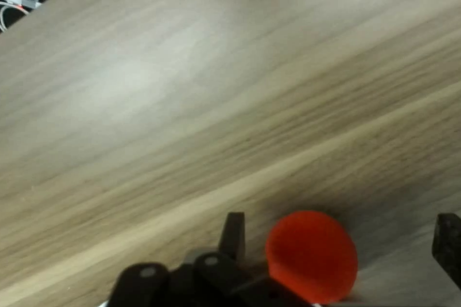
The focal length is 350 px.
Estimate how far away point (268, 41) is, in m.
0.17
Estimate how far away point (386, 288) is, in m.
0.20
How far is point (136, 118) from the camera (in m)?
0.19
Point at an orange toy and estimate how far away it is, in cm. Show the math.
Position in the image: (312, 255)
Endpoints: (273, 228), (353, 282)
Size in the image = sqrt((353 - 273)**2 + (282 - 228)**2) = 97 px
True size ~ 4.5 cm
Distance from the camera = focal length * true size / size in the image = 350 * 4.5 / 97 = 16.2 cm
